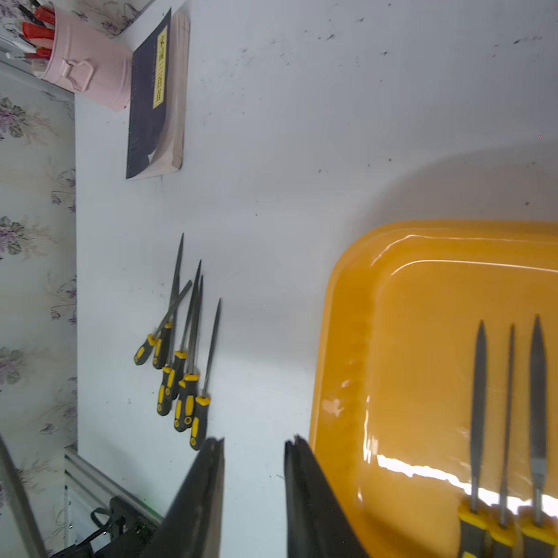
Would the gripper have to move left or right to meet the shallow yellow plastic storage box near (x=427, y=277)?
right
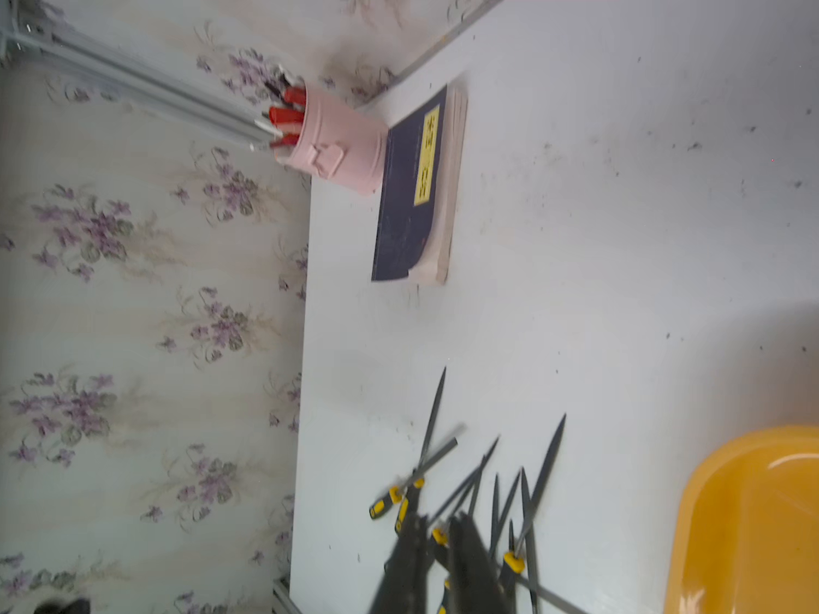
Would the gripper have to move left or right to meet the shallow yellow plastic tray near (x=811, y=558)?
right
